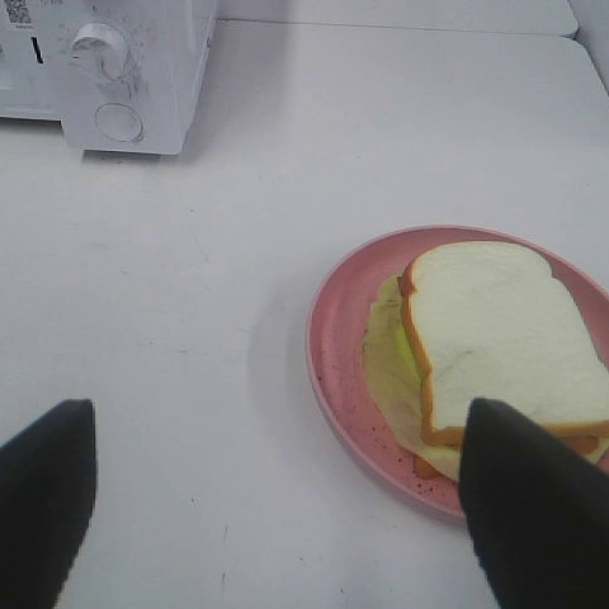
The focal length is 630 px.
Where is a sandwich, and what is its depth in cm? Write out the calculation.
Pixel: (477, 320)
Edges: (386, 418), (581, 321)
Span in the image = √((581 − 386)² + (418 − 321)²) = 218 px
True span ≈ 12.7 cm
Distance from the camera = focal length × true span / span in the image = 630 × 12.7 / 218 = 36.7 cm
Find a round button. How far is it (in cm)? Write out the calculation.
Pixel: (119, 123)
Edges: (95, 122), (141, 122)
Span in the image = 141 − 95 = 46 px
True span ≈ 3.6 cm
Distance from the camera = focal length × true span / span in the image = 630 × 3.6 / 46 = 49.3 cm
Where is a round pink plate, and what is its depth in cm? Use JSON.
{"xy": [336, 324], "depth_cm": 42.1}
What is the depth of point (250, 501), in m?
0.35
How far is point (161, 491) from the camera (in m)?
0.36
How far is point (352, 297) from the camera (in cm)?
43.1
